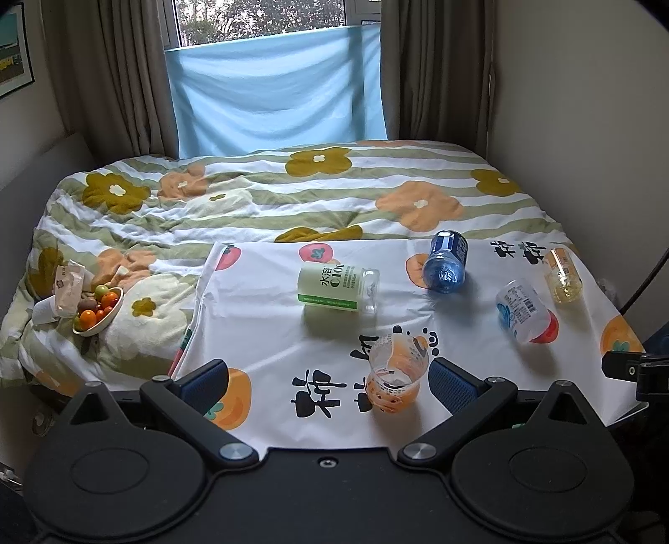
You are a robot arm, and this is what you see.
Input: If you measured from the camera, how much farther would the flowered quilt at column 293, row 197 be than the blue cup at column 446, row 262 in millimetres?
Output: Around 603 mm
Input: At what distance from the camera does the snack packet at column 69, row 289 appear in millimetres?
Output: Around 671 mm
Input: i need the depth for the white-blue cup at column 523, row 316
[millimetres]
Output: Around 357 mm
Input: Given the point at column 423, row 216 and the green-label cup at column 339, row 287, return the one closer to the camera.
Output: The green-label cup at column 339, row 287
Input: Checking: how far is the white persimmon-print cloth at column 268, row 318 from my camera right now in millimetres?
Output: Around 448 mm
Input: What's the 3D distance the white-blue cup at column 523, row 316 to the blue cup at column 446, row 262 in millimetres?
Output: Around 136 mm
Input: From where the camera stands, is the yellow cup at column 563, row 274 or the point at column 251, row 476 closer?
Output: The point at column 251, row 476
